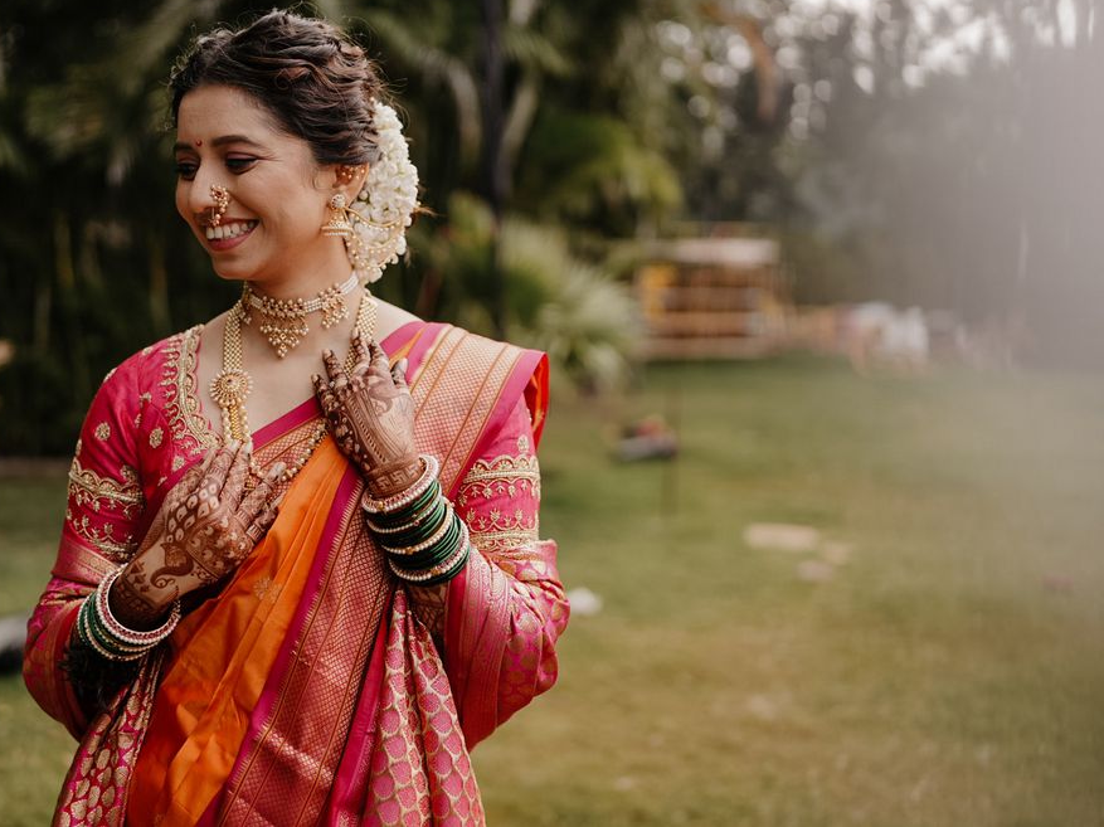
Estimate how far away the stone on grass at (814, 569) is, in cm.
675.0
